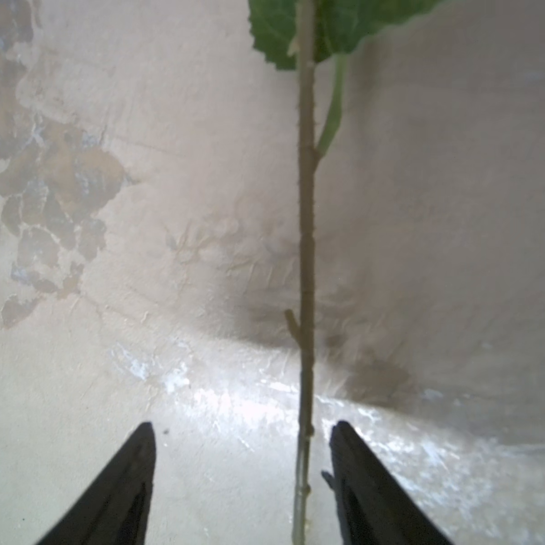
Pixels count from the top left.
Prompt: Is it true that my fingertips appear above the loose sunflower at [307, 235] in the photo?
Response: no

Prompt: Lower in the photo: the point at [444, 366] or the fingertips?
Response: the fingertips

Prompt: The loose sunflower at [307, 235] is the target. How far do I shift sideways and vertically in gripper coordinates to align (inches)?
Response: right by 0.8 inches; up by 2.0 inches

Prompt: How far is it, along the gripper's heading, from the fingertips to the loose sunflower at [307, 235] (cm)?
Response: ~3.7 centimetres

